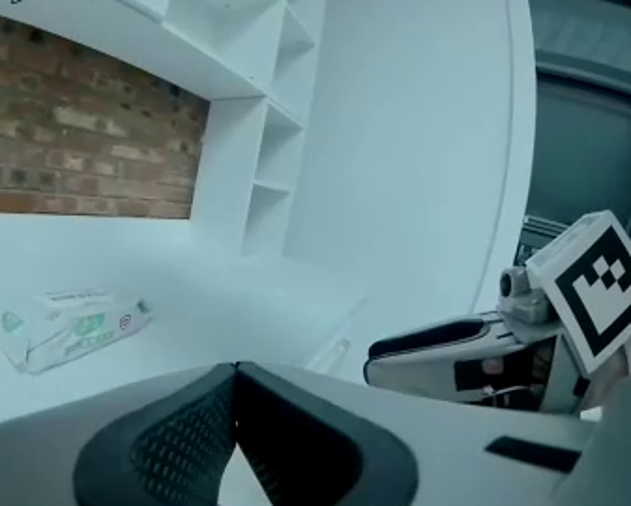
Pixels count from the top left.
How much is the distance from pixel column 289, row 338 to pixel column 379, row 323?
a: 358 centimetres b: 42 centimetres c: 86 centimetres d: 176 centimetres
c
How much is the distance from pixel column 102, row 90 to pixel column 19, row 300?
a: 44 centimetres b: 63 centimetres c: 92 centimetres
b
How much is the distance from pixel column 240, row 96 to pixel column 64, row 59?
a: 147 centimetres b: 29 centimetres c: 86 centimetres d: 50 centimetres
d
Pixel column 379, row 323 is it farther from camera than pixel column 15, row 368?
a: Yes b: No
a
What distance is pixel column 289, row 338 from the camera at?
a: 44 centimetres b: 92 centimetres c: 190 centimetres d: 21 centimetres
a
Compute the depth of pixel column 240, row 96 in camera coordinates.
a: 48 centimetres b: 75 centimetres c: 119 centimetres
b
